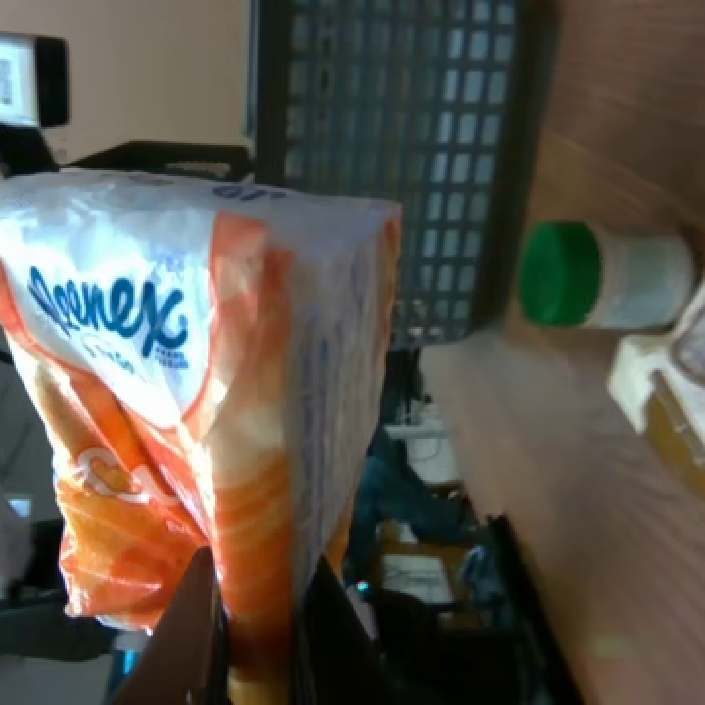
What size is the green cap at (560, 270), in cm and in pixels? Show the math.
Actual size: about 6.2 cm
Endpoints: (560, 222), (560, 324)
Size in pixels = 324 - 222 = 102 px
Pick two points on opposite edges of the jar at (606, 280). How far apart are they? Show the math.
Actual size: about 5.9 cm
Endpoints: (604, 328), (609, 230)
Size in pixels = sqrt((609 - 604)^2 + (328 - 230)^2) = 98 px
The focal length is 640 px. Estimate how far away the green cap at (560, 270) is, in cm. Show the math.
Distance from the camera = focal length * actual size / size in pixels = 640 * 6.2 / 102 = 38.9 cm
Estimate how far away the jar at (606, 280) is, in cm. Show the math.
Distance from the camera = focal length * actual size / size in pixels = 640 * 5.9 / 98 = 38.5 cm
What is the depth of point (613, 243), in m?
0.376
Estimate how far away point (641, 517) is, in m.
0.422
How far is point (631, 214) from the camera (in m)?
0.450
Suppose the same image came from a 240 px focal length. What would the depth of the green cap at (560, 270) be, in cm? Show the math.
Distance from the camera = focal length * actual size / size in pixels = 240 * 6.2 / 102 = 14.6 cm
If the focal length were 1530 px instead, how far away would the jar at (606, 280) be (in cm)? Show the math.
Distance from the camera = focal length * actual size / size in pixels = 1530 * 5.9 / 98 = 92.1 cm
